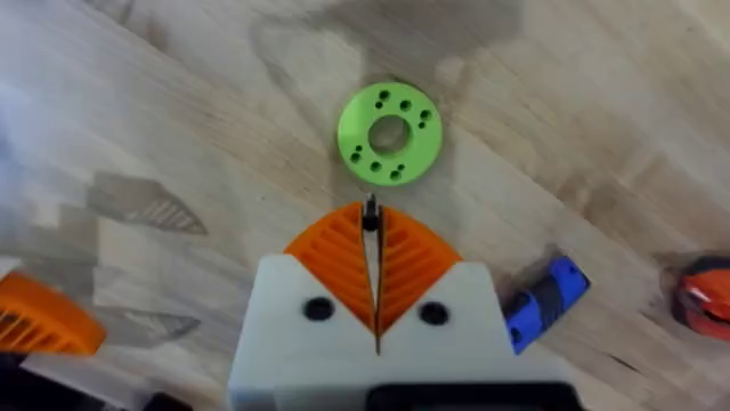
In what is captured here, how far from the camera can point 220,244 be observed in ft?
1.294

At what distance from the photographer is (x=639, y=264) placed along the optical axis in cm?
43.4

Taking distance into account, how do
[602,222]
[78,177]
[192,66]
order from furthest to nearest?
[602,222] > [78,177] > [192,66]

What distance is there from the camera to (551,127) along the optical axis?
0.375 metres

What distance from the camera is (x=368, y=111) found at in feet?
1.113

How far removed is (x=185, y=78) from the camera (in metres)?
0.339

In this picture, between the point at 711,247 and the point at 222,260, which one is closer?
the point at 222,260

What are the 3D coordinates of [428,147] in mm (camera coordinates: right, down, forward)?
(49, -44, 354)

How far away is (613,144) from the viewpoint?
1.264 feet

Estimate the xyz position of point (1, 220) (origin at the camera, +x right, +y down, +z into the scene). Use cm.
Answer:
(-32.8, 1.9, 37.2)

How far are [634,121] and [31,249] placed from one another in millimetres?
564

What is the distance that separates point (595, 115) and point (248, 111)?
30.6 cm

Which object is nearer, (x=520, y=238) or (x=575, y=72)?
(x=575, y=72)

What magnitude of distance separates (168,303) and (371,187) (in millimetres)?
232

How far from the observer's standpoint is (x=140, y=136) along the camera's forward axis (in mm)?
354

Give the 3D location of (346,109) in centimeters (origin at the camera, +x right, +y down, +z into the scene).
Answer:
(-1.9, -7.3, 34.0)

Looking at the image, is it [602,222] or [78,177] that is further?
[602,222]

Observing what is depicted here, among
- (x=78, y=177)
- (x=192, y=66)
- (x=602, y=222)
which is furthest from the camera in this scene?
(x=602, y=222)

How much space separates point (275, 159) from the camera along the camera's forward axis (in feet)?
1.209

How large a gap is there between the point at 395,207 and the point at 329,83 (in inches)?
4.99

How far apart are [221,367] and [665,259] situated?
1.572 ft

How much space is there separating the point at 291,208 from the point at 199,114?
4.42 inches

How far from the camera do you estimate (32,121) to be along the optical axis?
1.127ft
